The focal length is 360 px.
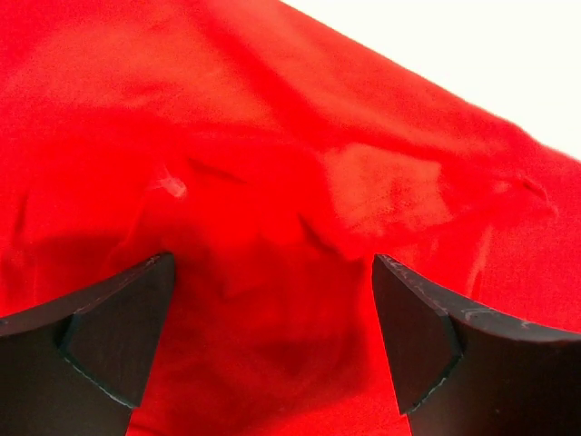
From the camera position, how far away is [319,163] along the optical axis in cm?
15.8

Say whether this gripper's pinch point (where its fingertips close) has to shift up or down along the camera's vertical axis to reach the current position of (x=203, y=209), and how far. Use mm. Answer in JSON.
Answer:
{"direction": "up", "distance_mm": 22}

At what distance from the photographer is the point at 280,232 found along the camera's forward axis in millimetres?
163

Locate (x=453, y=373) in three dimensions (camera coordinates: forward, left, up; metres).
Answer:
(0.077, -0.037, -0.033)

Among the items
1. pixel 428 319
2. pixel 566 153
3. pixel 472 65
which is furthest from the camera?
pixel 566 153

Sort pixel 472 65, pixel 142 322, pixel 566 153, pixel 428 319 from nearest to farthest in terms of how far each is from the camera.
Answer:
pixel 428 319 < pixel 142 322 < pixel 472 65 < pixel 566 153

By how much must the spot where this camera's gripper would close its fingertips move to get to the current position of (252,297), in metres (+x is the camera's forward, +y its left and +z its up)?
(0.016, 0.009, -0.019)

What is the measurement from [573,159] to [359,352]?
156 mm

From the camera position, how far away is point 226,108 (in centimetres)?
15.5

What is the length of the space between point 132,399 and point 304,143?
0.381 feet

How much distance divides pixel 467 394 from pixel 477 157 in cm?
14.2

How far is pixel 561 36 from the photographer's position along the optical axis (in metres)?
0.188

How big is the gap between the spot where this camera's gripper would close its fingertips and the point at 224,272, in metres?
0.025

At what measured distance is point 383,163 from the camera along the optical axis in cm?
16.8

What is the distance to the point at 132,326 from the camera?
0.364ft

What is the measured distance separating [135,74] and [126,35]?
15 mm

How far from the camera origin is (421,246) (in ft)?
0.576

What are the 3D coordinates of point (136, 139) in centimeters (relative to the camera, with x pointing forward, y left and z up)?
(14.8, 6.1, 3.4)

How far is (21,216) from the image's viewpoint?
142 millimetres

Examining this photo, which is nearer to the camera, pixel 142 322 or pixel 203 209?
pixel 142 322

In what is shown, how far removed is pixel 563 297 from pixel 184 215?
0.206 m

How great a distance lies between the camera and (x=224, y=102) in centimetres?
15.5

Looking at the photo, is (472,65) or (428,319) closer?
(428,319)

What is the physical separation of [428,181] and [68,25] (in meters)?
0.170

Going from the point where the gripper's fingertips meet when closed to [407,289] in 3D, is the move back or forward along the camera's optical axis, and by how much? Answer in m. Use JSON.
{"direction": "back", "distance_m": 0.045}

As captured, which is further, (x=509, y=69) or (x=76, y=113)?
(x=509, y=69)

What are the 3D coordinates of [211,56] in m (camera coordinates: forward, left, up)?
(0.153, 0.031, 0.071)
